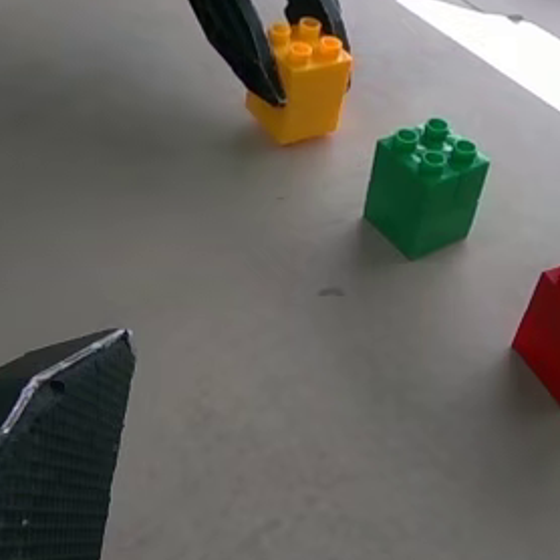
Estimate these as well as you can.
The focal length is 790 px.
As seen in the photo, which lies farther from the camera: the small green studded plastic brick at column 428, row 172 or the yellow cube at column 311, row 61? the yellow cube
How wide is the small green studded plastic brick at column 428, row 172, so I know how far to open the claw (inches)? 1.5 inches
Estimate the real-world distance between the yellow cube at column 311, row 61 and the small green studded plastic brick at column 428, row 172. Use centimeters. 7.7 centimeters
